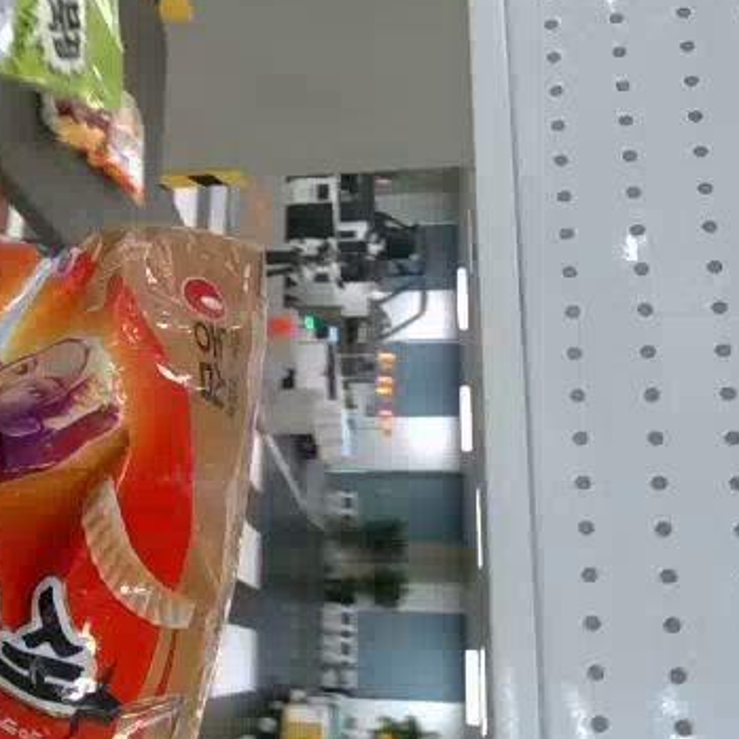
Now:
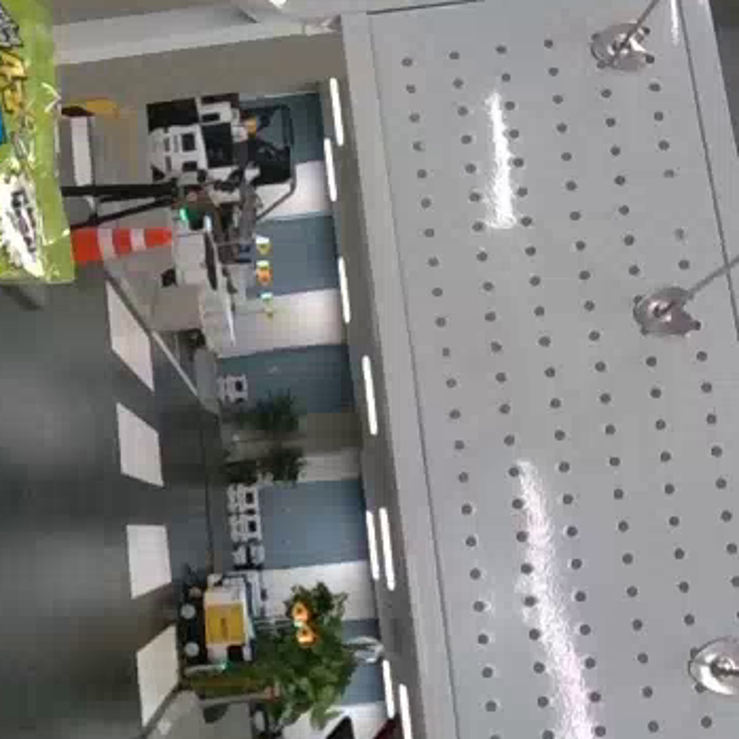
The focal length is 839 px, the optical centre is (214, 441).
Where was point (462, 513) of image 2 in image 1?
[568, 361]
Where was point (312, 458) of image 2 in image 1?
[415, 586]
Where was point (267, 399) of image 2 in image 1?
[376, 519]
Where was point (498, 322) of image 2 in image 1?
[634, 136]
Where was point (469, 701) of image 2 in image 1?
[557, 612]
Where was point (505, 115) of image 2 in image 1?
out of view
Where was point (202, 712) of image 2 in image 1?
out of view
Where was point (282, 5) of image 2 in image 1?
out of view
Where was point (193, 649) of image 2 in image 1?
out of view
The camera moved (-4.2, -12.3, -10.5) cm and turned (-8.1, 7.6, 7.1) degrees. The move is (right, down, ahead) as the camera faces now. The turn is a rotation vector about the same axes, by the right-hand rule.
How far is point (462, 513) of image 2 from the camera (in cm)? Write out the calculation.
Same point in image 1: (568, 361)
Lens distortion: small
Without the rotation = (568, 361) rotated by (8.1, -7.6, -7.1) degrees = (431, 209)
Parallax in y = 209 − 513 = -304 px
Pixels from centre = 209 − 441 = -232 px
Depth = (focal length × move down − pixels from centre × move ahead) / parallax = (839 × (-12.3) − (-232) × (-10.5)) / (-304) = (-10319.7 − 2436) / (-304) = -12755.7 / (-304) = 42.0 cm
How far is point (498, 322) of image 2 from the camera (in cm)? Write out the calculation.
Same point in image 1: (634, 136)
Lens distortion: small
Without the rotation = (634, 136) rotated by (8.1, -7.6, -7.1) degrees = (478, -30)
Parallax in y = -30 − 322 = -352 px
Pixels from centre = -30 − 441 = -471 px
Depth = (focal length × move down − pixels from centre × move ahead) / parallax = (839 × (-12.3) − (-471) × (-10.5)) / (-352) = (-10319.7 − 4945.5) / (-352) = -15265.2 / (-352) = 43.4 cm
